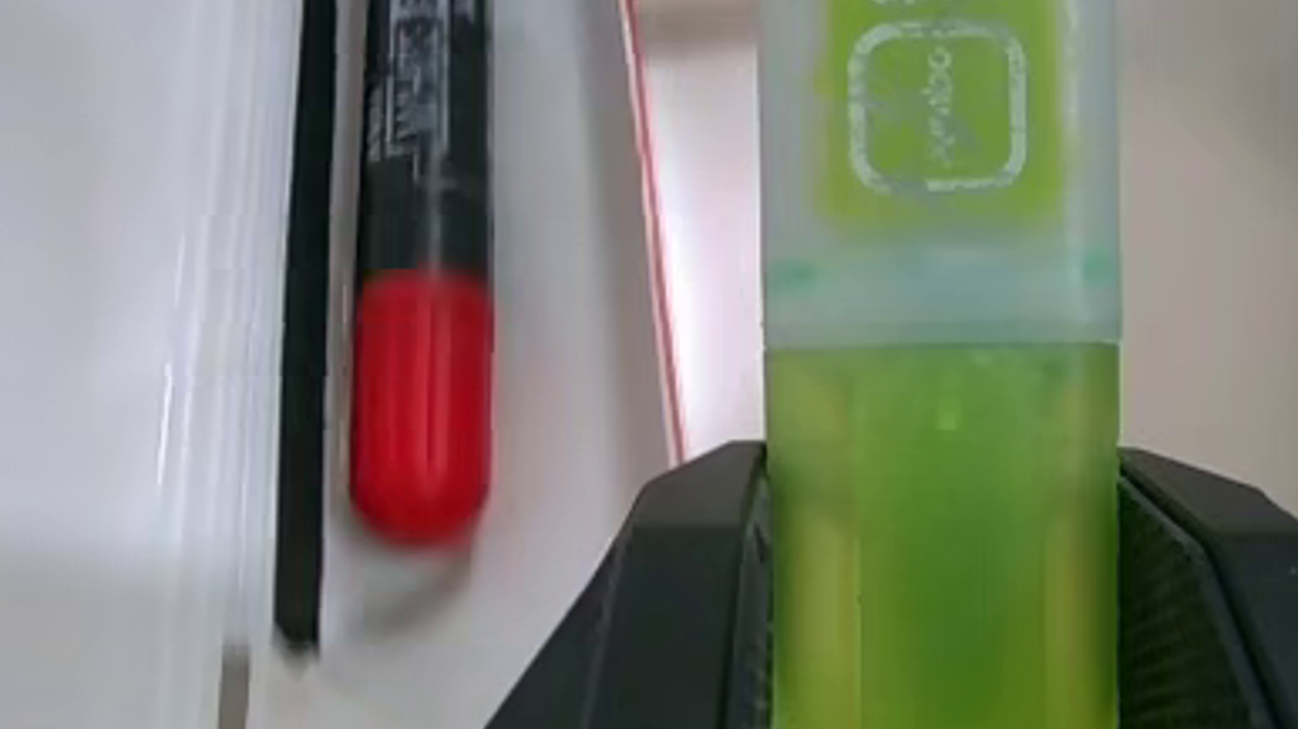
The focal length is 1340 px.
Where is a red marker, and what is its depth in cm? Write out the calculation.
Position in the image: (422, 176)
Edges: (361, 174), (489, 174)
Span in the image = 489 - 361 = 128 px
True span ≈ 1.6 cm
Depth = focal length · true span / span in the image = 1340 · 1.6 / 128 = 16.8 cm
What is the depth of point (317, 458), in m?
0.160
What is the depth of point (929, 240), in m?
0.091
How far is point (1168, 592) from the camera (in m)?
0.081
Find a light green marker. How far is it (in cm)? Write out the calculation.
Position in the image: (936, 240)
Edges: (761, 203), (1117, 197)
Span in the image = √((1117 - 761)² + (203 - 197)²) = 356 px
True span ≈ 2.5 cm
Depth = focal length · true span / span in the image = 1340 · 2.5 / 356 = 9.4 cm
